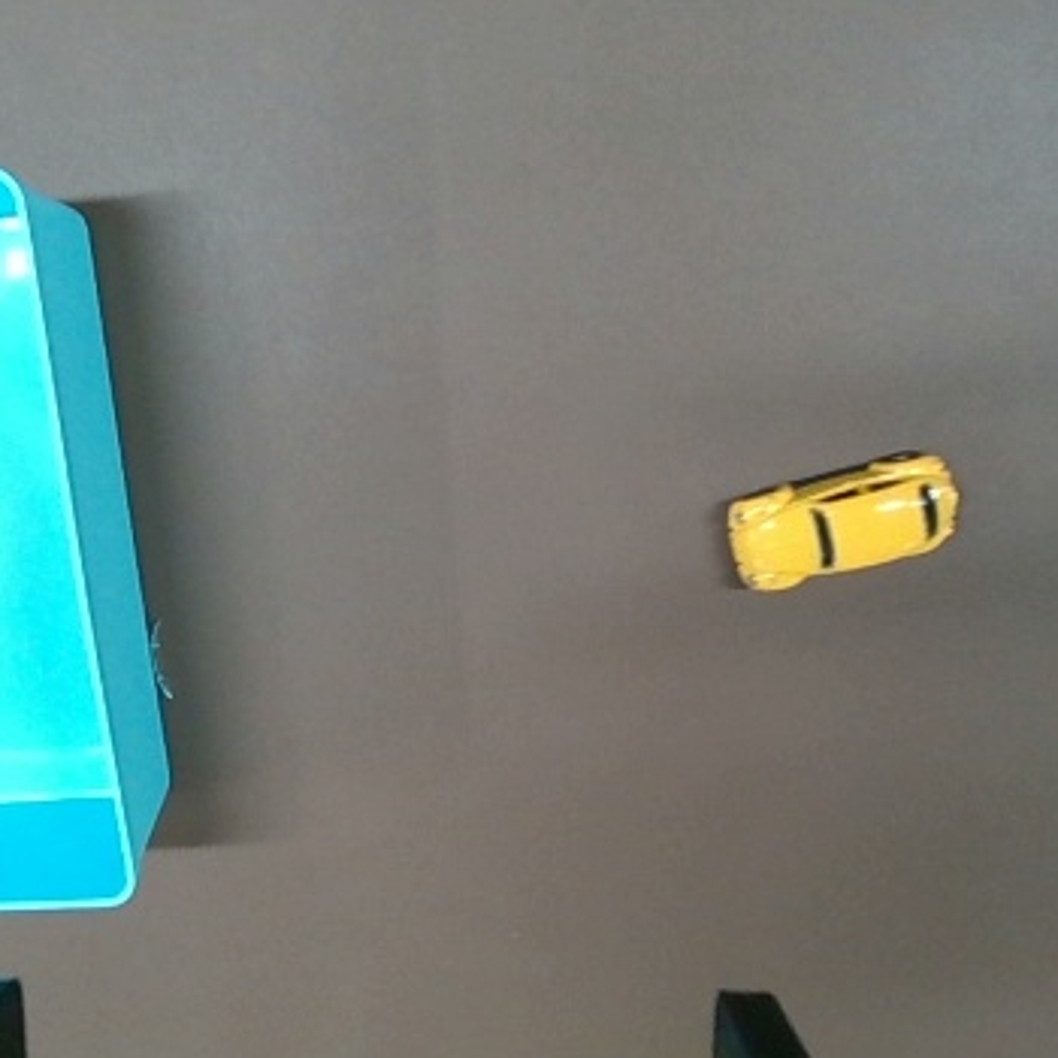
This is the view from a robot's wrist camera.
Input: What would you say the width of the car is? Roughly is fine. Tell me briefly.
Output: The car has a width of 48 mm.
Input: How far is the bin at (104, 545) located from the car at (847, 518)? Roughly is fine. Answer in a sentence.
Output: The 3D distance between the bin and the car comes to 343 mm.
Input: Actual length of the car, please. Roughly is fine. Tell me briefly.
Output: In real life, the car is about 108 mm long.
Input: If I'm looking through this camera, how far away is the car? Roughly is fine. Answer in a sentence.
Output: From where the picture was taken, the car is about 540 mm away.
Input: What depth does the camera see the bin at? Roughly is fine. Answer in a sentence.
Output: The range from the camera to the bin is 540 mm.
